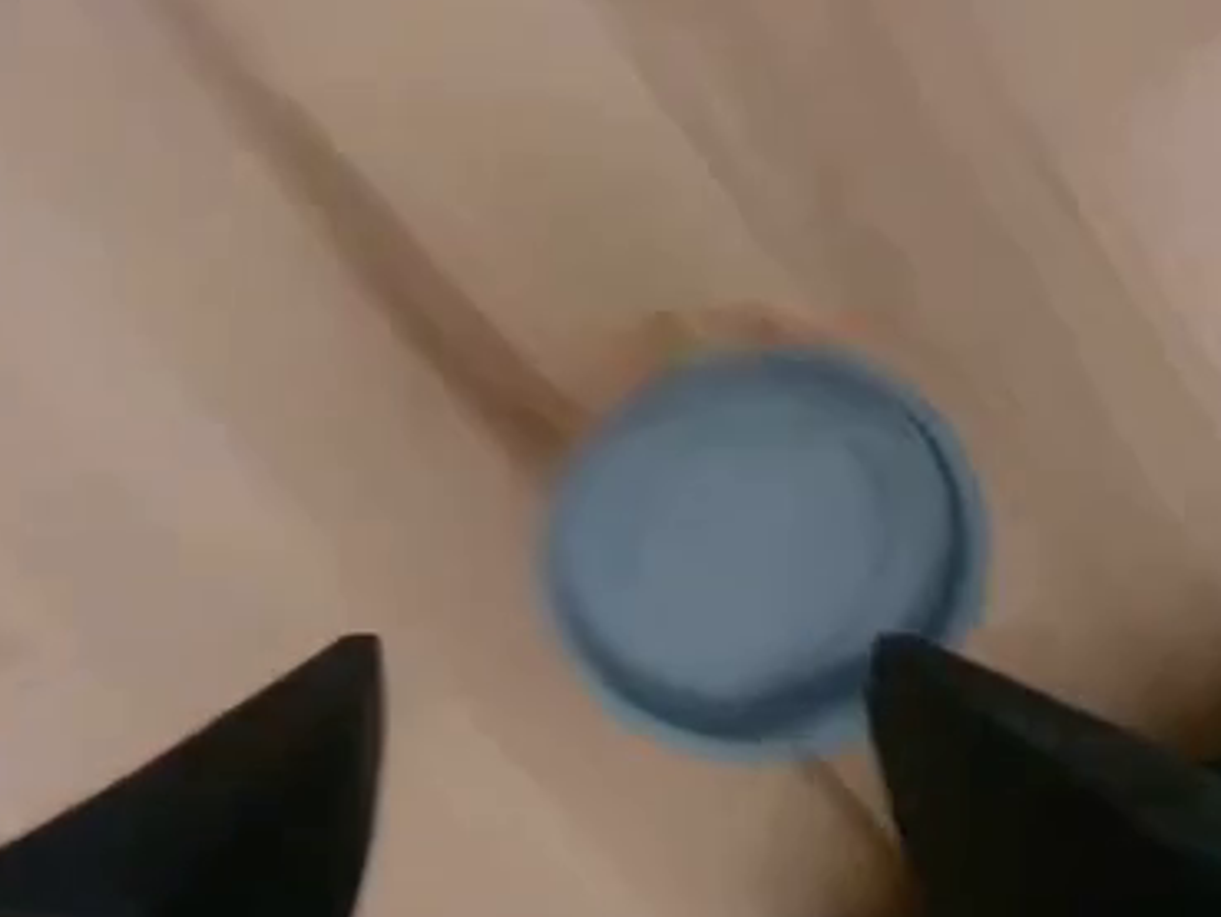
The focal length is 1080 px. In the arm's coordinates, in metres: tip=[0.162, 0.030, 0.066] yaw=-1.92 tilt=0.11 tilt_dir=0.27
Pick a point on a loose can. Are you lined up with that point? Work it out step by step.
Loose can: at (766, 551)
Going straight down, the gripper lands at: (633, 521)
Gap right in the picture: about 0.020 m
Gap up in the picture: about -0.005 m
Picture right, in the arm's axes = (cos(yaw), sin(yaw)) = (cos(-1.92), sin(-1.92)) = (-0.342, -0.940)
Picture up, in the arm's axes = (-sin(yaw), cos(yaw)) = (0.940, -0.342)
Move = gap right * picture right + gap up * picture up = 0.020 * (-0.342, -0.940) + (-0.005) * (0.940, -0.342) = (-0.012, -0.017) m
New position = tip + move = (0.162, 0.030) + (-0.012, -0.017) = (0.150, 0.013) m
Length of the move = sqrt((-0.012)^2 + (-0.017)^2) = 0.021 m
Lined up (within 0.02 m)? 0.021 >= 0.02, so no
